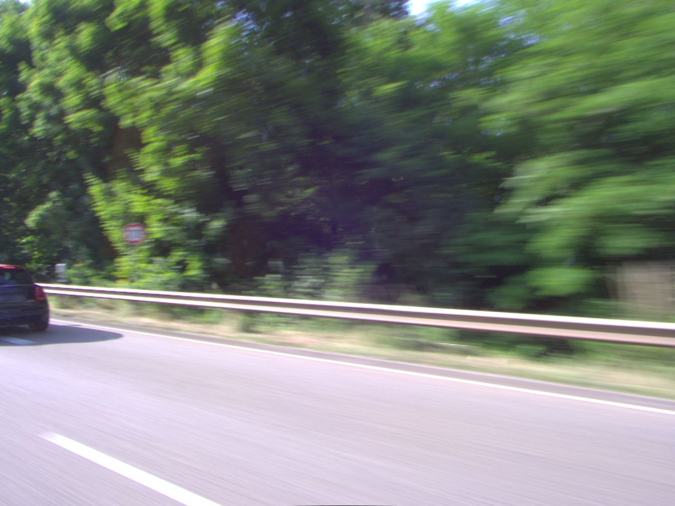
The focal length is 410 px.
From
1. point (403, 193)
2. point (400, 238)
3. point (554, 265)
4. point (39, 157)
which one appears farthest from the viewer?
point (39, 157)

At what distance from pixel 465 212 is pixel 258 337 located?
6.08 m

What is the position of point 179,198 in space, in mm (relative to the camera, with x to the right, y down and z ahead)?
(-6034, -1996, 15897)

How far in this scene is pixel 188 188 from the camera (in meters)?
14.9

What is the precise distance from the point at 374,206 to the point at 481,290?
13.8 feet

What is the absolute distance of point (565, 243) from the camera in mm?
8543

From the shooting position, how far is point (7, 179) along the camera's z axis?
21645mm

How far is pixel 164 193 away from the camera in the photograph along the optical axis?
50.1 ft

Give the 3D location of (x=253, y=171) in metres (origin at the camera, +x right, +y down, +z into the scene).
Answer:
(-2.23, -2.08, 11.12)

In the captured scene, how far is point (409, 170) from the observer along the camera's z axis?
11.2m

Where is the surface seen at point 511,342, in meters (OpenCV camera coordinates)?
(4.23, 2.08, 9.96)

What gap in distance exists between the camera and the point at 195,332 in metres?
8.82

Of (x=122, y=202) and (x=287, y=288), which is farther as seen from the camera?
(x=122, y=202)

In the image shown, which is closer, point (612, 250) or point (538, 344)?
point (612, 250)

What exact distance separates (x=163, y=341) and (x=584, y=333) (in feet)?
23.0

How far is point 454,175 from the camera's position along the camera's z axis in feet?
39.3

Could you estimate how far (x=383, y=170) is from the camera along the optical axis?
11.6 m

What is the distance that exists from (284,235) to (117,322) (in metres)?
7.65

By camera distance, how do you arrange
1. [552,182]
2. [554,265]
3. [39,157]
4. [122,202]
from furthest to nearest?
[39,157] > [122,202] > [554,265] > [552,182]

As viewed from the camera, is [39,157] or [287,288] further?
[39,157]

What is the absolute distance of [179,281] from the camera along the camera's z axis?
13590mm

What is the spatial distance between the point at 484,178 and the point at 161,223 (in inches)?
428

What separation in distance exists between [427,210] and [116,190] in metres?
11.8
